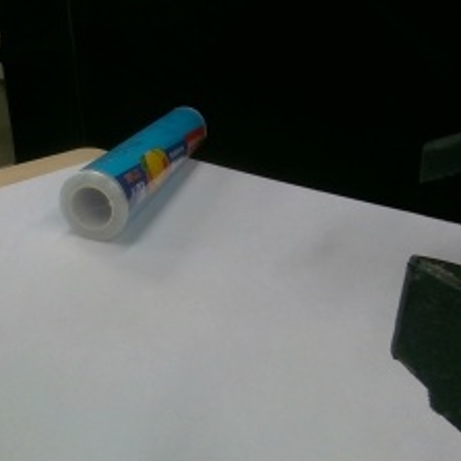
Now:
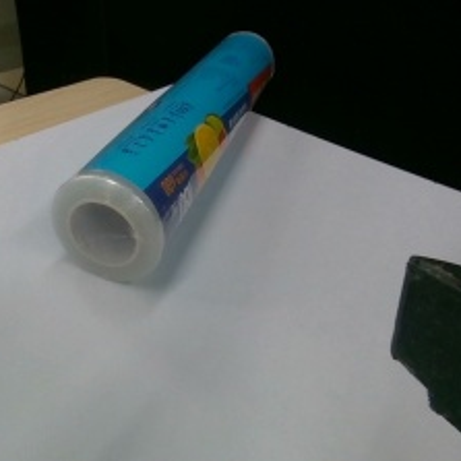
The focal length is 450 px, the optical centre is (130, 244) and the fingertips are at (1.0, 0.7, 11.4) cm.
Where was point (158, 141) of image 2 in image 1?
[122, 157]
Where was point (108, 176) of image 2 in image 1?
[94, 170]
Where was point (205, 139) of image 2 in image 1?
[153, 161]
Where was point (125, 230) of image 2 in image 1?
[104, 202]
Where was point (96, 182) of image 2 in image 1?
[88, 175]
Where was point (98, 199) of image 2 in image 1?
[89, 184]
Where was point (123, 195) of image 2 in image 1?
[104, 180]
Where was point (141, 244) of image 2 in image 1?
[114, 210]
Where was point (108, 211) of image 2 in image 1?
[95, 192]
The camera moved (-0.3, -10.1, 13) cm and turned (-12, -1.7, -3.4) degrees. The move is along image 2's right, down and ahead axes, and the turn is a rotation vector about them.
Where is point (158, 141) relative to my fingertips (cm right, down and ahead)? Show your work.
Same point in image 1: (122, 157)
Lens distortion: small
Without the rotation = (122, 157) rotated by (12, 1.7, 3.4) degrees = (144, 54)
Disparity in y = 54 - 141 = -87 px
Pixels from centre = 54 - 244 = -190 px
Depth = (focal length × move down - pixels from centre × move ahead) / disparity = (450 × (-10.1) - (-190) × 13) / (-87) = (-4545 - (-2470)) / (-87) = -2075 / (-87) = 23.9 cm
Right of the camera = (x - centre x) × depth / focal length = (158 - 130) × 23.9 / 450 = 1.5 cm
Down from the camera = (y - centre y) × depth / focal length = (141 - 244) × 23.9 / 450 = -5.5 cm
Offset = (right, down, depth) - fingertips = (1.5, -5.5, 23.9) - (1.0, 0.7, 11.4) = (0.5, -6.2, 12.5) cm
Would the fingertips close on that exact spot? no
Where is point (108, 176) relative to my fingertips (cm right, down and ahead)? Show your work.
Same point in image 1: (94, 170)
Lens distortion: small
Without the rotation = (94, 170) rotated by (12, 1.7, 3.4) degrees = (113, 67)
Disparity in y = 67 - 176 = -109 px
Pixels from centre = 67 - 244 = -177 px
Depth = (focal length × move down - pixels from centre × move ahead) / disparity = (450 × (-10.1) - (-177) × 13) / (-109) = (-4545 - (-2301)) / (-109) = -2244 / (-109) = 20.6 cm
Right of the camera = (x - centre x) × depth / focal length = (108 - 130) × 20.6 / 450 = -1.0 cm
Down from the camera = (y - centre y) × depth / focal length = (176 - 244) × 20.6 / 450 = -3.1 cm
Offset = (right, down, depth) - fingertips = (-1.0, -3.1, 20.6) - (1.0, 0.7, 11.4) = (-2.0, -3.8, 9.2) cm
Would the fingertips close on that exact spot? no
